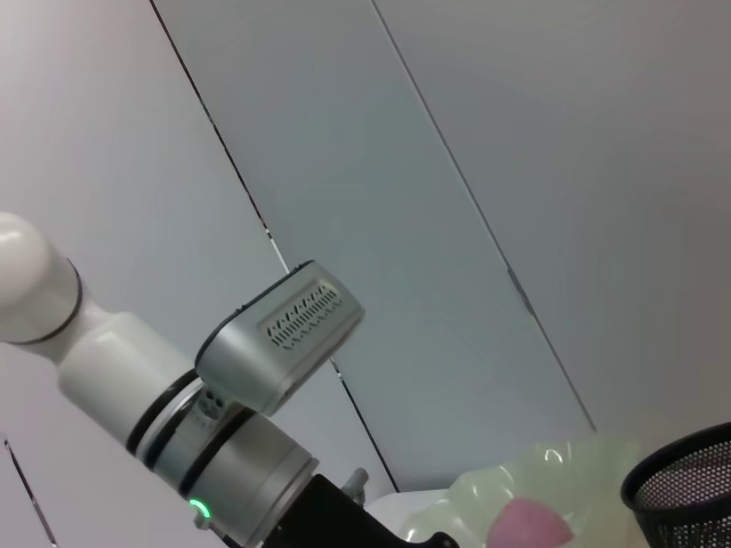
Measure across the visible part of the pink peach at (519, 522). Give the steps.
Real size ≈ 5.4 cm
Endpoints: (492, 522), (567, 522)
Apparent size = 567 − 492 = 75 px
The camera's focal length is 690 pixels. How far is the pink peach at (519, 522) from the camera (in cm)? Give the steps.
Depth = focal length × real size / apparent size = 690 × 5.4 / 75 = 49.7 cm
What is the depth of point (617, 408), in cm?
60.9
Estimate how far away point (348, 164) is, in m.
0.78
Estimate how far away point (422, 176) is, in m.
0.69
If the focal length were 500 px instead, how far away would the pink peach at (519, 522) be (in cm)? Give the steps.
Depth = focal length × real size / apparent size = 500 × 5.4 / 75 = 36.0 cm
